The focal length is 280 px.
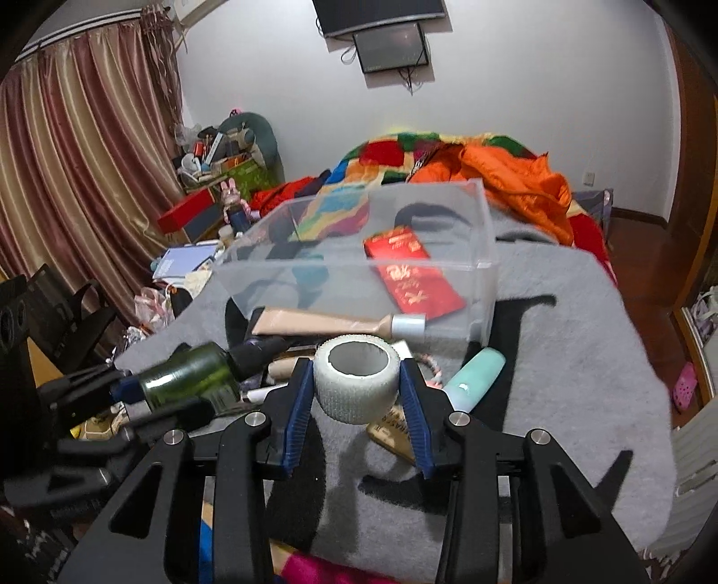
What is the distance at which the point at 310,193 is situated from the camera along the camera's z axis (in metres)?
1.019

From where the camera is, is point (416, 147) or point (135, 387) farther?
point (416, 147)

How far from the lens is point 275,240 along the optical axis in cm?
34.4

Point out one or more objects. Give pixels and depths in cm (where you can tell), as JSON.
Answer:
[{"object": "white tape roll", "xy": [357, 382], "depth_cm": 10.4}, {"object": "mint bottle", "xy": [476, 378], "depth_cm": 16.3}, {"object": "beige tube", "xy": [323, 324], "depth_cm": 21.4}, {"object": "green bottle", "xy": [189, 378], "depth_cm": 12.2}, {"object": "clear plastic bin", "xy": [341, 279]}, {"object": "red envelope", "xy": [409, 274], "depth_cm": 17.8}]

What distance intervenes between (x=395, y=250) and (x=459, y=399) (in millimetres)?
172

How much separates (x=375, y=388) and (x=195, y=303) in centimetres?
34.8

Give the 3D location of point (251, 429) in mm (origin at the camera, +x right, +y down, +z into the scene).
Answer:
(-30, 39, 71)

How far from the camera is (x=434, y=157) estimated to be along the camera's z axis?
0.583m

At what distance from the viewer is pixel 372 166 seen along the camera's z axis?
81.4 centimetres

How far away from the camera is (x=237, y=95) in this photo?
151.8cm

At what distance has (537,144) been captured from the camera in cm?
126.3

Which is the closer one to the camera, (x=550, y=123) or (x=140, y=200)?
(x=550, y=123)

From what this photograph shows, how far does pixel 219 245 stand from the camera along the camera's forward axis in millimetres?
1025

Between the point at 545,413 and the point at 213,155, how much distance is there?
2.132 meters

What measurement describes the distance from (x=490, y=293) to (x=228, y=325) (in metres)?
0.265

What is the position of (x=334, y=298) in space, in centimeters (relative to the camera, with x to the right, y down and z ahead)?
(-1.5, 0.0, 21.9)

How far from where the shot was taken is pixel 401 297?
0.641 feet

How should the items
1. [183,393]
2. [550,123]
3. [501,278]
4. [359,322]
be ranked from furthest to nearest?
[550,123]
[501,278]
[359,322]
[183,393]
